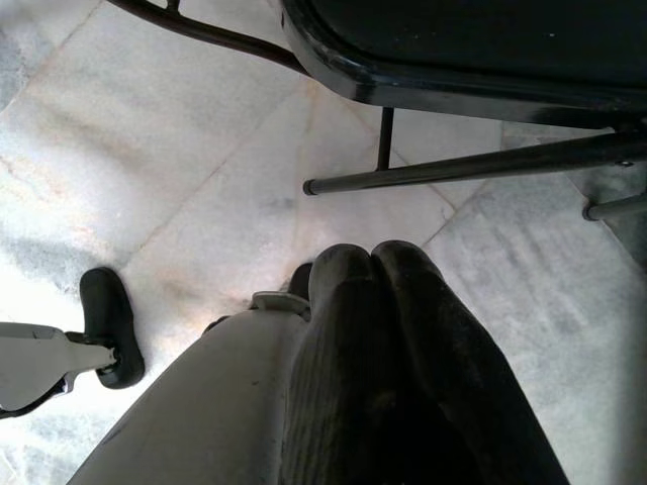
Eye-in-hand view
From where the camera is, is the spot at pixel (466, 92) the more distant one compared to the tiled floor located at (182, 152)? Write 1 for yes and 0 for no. 0
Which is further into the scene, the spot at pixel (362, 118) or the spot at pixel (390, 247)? The spot at pixel (362, 118)
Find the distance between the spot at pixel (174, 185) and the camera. Approx. 62.2 centimetres
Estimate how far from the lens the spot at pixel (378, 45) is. Approx. 19.3 centimetres
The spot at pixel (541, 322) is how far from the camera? Approx. 63.3 centimetres
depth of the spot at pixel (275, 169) Approx. 62.0 centimetres
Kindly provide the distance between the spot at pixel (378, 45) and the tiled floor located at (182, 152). Approx. 48.6 centimetres
